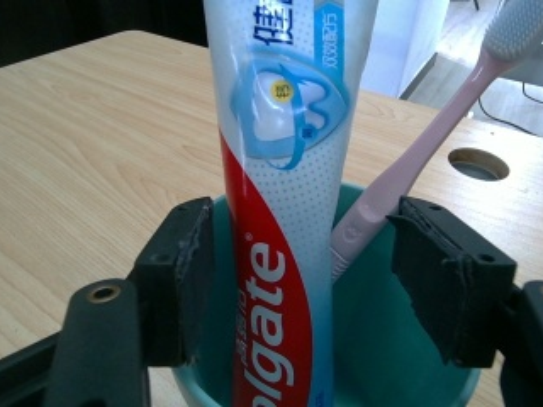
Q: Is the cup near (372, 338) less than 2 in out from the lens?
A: Nope.
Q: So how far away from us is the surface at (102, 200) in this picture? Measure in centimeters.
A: 27.6 cm.
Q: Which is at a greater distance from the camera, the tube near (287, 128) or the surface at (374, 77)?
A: The surface at (374, 77).
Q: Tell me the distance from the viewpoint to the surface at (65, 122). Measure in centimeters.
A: 36.2 cm.
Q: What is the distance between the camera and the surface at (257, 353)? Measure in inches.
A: 4.3 in.
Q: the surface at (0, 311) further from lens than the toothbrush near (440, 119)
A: Yep.
